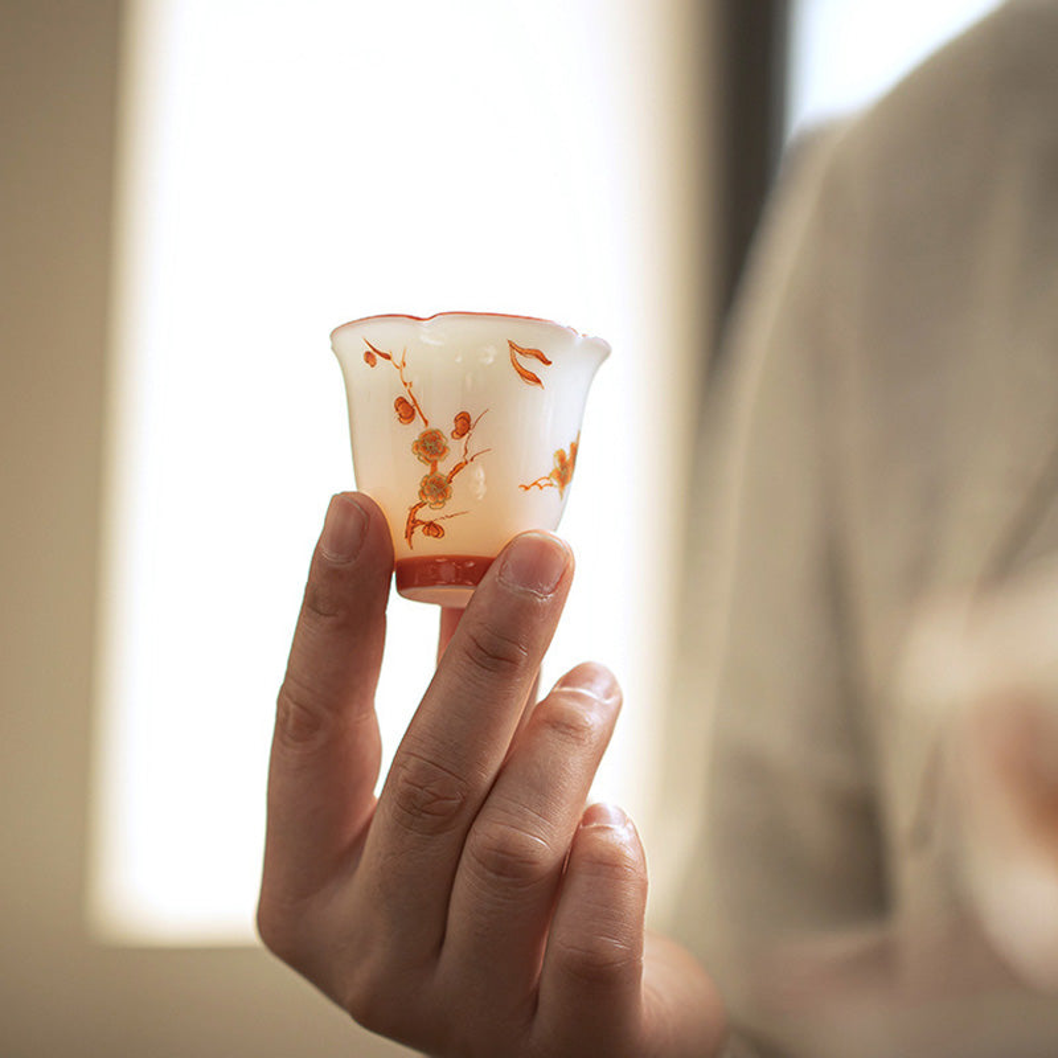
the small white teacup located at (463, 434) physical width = 5.5 cm
